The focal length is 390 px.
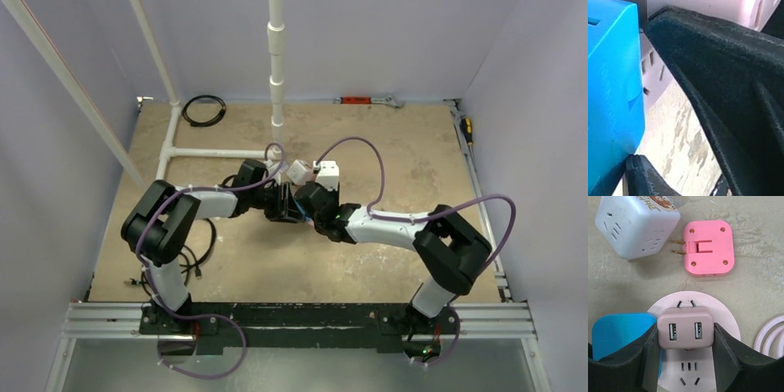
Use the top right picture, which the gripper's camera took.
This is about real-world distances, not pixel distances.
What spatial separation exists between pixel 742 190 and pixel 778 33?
0.206ft

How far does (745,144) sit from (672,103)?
0.472ft

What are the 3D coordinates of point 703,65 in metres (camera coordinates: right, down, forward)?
(0.005, -0.010, 0.119)

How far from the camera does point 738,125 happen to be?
127 mm

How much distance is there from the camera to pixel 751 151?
0.13m

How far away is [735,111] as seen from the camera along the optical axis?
12.4cm

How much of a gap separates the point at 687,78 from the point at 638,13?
0.084ft

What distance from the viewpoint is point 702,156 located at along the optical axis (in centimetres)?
35.0

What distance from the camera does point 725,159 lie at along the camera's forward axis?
131mm

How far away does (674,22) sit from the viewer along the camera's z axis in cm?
11.4

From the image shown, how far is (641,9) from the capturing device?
12.2 centimetres

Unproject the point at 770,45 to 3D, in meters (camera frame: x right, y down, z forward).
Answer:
(0.022, -0.014, 0.110)

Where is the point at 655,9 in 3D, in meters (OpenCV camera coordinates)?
(-0.010, -0.027, 0.121)

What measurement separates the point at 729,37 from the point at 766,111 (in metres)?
0.02

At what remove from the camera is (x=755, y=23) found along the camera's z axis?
12.4cm

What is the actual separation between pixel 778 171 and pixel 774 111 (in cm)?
2.5

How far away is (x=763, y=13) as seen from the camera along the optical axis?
126 millimetres
